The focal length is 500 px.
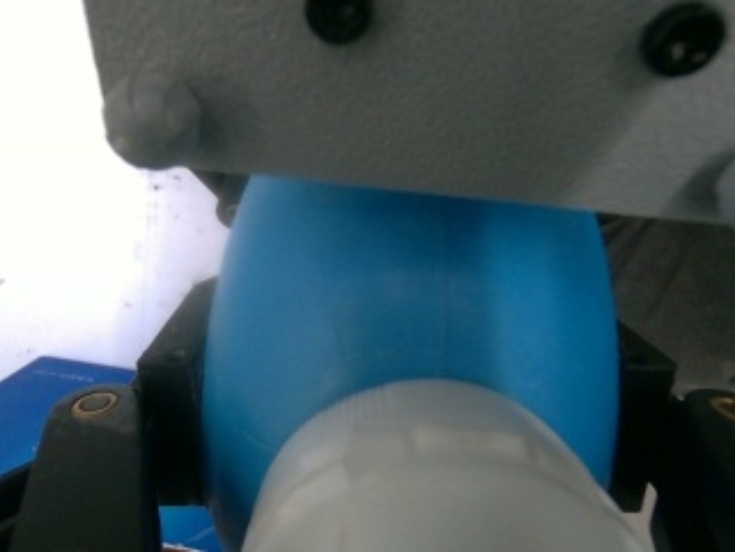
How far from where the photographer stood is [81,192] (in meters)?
0.348

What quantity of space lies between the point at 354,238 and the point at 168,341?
36mm

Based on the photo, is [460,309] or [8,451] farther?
[8,451]

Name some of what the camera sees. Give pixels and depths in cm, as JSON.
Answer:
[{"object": "bottle", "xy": [405, 300], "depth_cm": 6.5}, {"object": "white cap", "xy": [439, 472], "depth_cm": 4.8}]

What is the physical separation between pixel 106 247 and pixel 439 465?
374 millimetres

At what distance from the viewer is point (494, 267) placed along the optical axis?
0.068m

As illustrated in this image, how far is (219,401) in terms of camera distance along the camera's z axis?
7.1cm

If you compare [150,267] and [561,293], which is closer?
[561,293]

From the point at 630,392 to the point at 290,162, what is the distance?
62 millimetres

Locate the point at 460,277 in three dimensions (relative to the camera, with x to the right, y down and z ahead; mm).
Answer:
(12, 0, 66)

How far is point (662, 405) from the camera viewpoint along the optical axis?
78 mm

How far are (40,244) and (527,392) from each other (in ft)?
1.309

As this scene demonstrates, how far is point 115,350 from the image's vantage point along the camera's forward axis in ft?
1.254

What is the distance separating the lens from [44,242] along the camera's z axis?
35.8 cm

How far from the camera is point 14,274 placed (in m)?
0.364

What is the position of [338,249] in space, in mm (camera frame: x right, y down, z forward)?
(-4, -4, 68)

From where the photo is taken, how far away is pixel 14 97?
0.330 metres

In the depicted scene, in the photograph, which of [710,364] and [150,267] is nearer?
[150,267]
